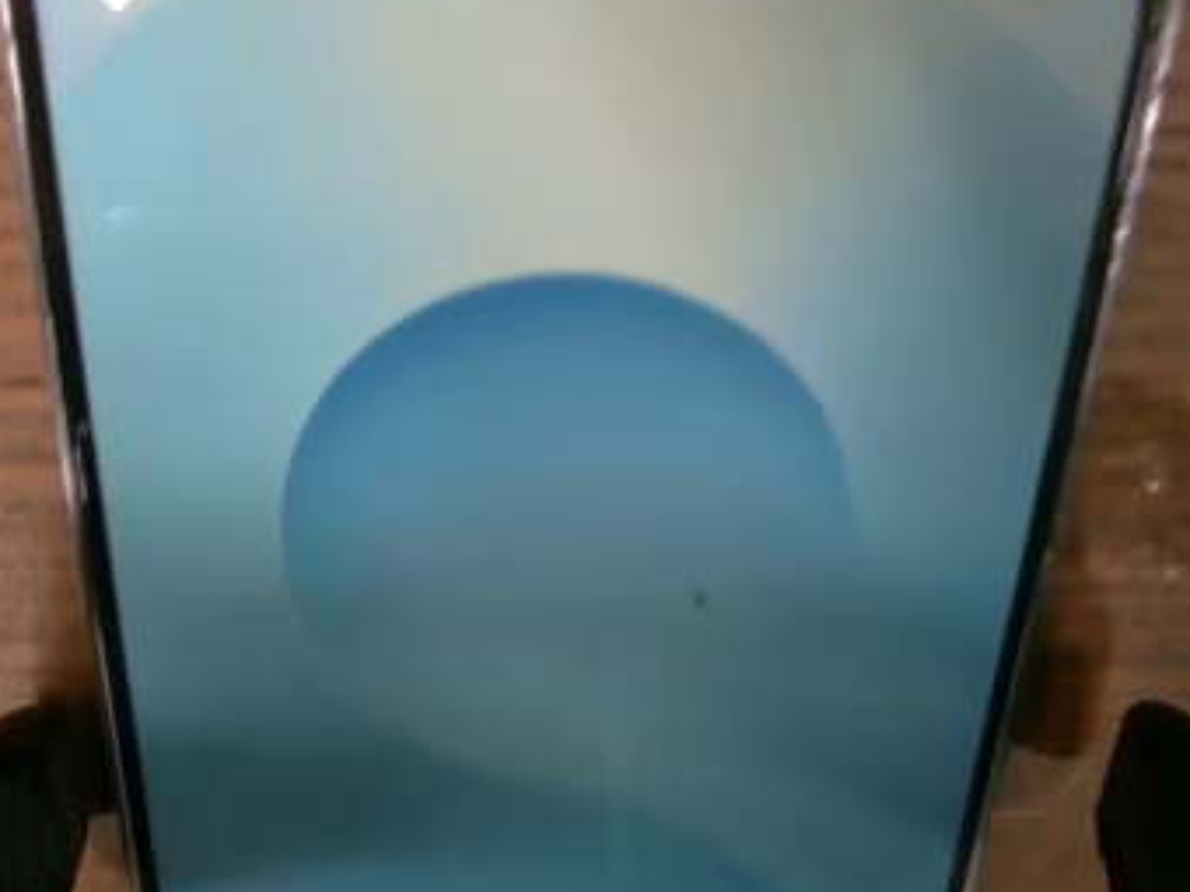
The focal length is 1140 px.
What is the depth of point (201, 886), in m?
0.10
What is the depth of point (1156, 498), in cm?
9.5
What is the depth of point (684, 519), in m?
0.08
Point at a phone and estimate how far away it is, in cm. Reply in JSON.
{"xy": [586, 152], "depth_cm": 7.3}
